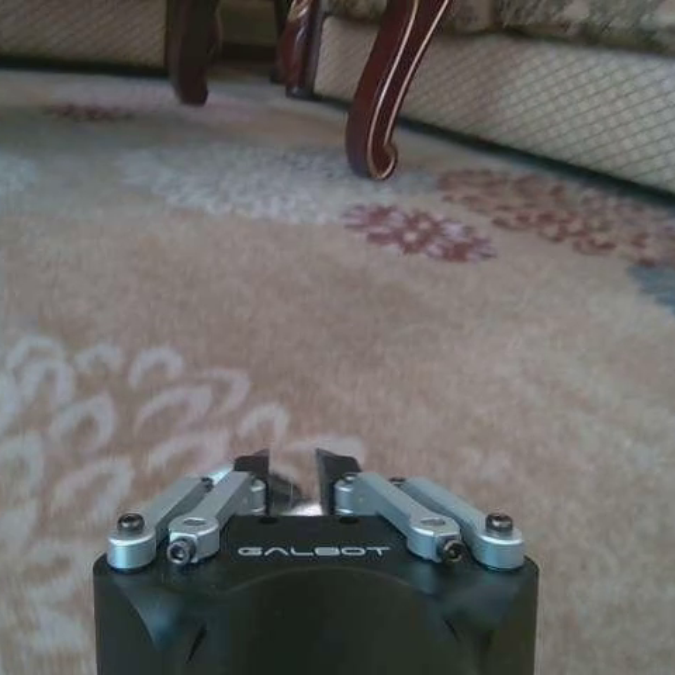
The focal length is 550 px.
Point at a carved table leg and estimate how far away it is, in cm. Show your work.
Pixel: (191, 49)
Endpoints: (167, 48), (209, 53)
Span in pixels = sqrt((209 - 167)^2 + (53 - 48)^2) = 42 px
Real span ≈ 10.9 cm
Depth = focal length * real span / span in pixels = 550 * 10.9 / 42 = 142.7 cm
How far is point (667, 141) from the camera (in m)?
1.031
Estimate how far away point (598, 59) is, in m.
1.086
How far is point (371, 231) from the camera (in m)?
0.725
